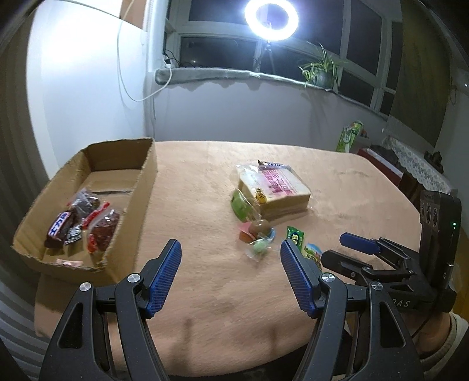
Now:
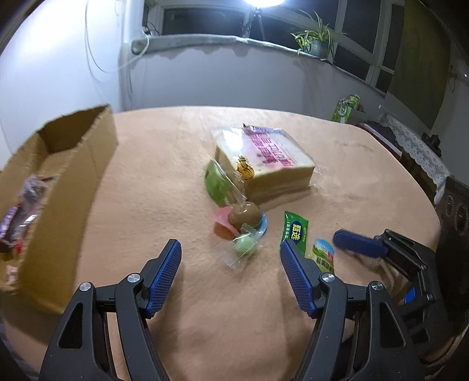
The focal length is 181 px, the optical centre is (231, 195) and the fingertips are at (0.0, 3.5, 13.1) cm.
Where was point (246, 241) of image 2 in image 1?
[261, 243]
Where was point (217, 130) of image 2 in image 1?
[240, 168]
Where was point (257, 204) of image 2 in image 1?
[268, 220]
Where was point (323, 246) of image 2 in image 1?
[313, 248]
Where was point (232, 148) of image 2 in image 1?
[251, 181]
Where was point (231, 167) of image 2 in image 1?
[251, 195]
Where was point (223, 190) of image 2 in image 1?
[245, 211]
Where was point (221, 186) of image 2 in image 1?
[244, 208]
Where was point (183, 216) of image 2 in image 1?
[218, 227]
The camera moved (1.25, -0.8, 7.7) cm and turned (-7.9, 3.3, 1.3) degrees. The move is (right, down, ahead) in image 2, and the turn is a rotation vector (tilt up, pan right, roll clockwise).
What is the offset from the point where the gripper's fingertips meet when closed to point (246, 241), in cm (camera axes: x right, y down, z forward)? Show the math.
Match in image 1: (261, 243)
Lens distortion: too large to triangulate
Depth ≈ 13.5 cm
Right of the camera ≈ 1.2 cm
Down from the camera ≈ 3.6 cm
Offset = (right, down, depth) - fingertips = (1.2, 3.6, 13.5) - (0.0, 3.5, 13.1) = (1.2, 0.1, 0.4) cm
Between the fingers? yes
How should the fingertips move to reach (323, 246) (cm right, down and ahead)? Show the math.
Match in image 1: (313, 248)
Lens distortion: large, but it has little effect on this depth
Without the rotation = (313, 248) rotated by (7.9, -3.3, -1.3) degrees = (299, 219)
Disparity in y = 219 - 246 = -27 px
Pixels from centre = 219 - 195 = 24 px
Depth = (focal length · move down - pixels from centre · move ahead) / disparity = (181 · (-0.8) - 24 · 7.7) / (-27) = (-144.8 - 184.8) / (-27) = -329.6 / (-27) = 12.2 cm
Right of the camera ≈ 7.1 cm
Down from the camera ≈ 4.0 cm
Offset = (right, down, depth) - fingertips = (7.1, 4.0, 12.2) - (0.0, 3.5, 13.1) = (7.1, 0.5, -0.9) cm
Between the fingers? no
